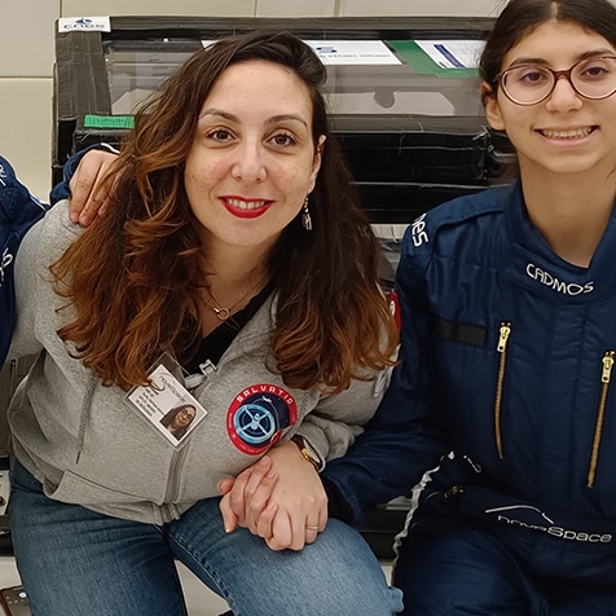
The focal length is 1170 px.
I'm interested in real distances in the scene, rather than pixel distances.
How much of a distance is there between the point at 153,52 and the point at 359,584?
3.43ft

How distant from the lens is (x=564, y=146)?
1.30 metres

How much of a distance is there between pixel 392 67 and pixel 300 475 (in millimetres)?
831

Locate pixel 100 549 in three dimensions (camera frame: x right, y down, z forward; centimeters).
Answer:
(-27, 31, 148)

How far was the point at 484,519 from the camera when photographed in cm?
157

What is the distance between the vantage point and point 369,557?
1456 mm

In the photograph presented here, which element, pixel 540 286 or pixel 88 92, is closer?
pixel 540 286

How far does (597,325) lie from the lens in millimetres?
1364

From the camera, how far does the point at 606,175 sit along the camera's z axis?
53.0 inches

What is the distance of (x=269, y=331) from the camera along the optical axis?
1.39 metres

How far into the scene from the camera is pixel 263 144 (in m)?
1.30

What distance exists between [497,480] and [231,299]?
1.42 ft

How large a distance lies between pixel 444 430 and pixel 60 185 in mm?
593

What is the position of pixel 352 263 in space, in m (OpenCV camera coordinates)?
(0.05, -0.05, 1.39)

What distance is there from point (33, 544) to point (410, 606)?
1.64 ft

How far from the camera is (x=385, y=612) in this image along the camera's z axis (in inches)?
54.7

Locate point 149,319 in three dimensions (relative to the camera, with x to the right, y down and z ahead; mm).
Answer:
(-180, 12, 1324)

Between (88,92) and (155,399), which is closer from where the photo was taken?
(155,399)

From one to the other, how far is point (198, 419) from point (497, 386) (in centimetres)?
36

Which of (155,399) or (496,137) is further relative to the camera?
(496,137)

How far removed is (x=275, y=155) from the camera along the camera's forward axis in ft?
4.27
